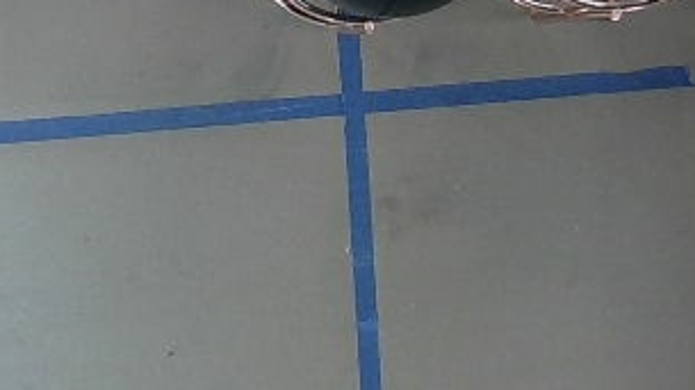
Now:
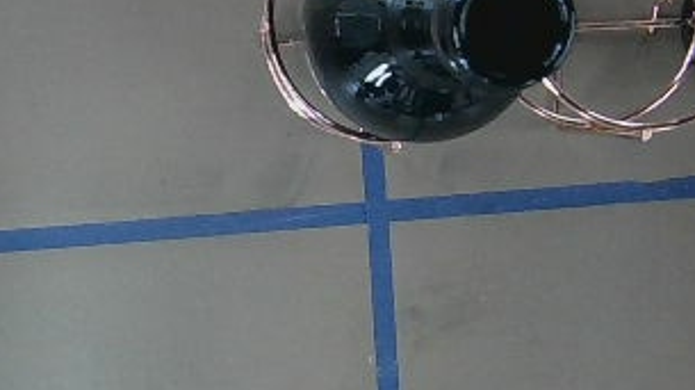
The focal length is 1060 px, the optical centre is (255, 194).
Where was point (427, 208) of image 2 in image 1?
[403, 99]
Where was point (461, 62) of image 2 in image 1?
out of view
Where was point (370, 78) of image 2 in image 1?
out of view
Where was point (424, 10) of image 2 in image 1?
out of view
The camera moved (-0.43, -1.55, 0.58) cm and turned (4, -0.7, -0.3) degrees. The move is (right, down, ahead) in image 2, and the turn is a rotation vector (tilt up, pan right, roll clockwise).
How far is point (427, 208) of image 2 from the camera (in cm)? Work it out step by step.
In image 1: (403, 99)
Lens distortion: small
Without the rotation = (403, 99) rotated by (-4, 0.7, 0.3) degrees = (416, 174)
Shift in y = 174 - 208 = -34 px
Pixels from centre = 174 - 194 = -20 px
Depth = (focal length * move down - pixels from centre * move ahead) / shift = (1060 * (-1.55) - (-20) * 0.58) / (-34) = (-1643 - (-11.6)) / (-34) = -1631.4 / (-34) = 48.0 cm
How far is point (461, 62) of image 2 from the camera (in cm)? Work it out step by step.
In image 1: out of view, so can't triangulate
Depth ~ 22.2 cm
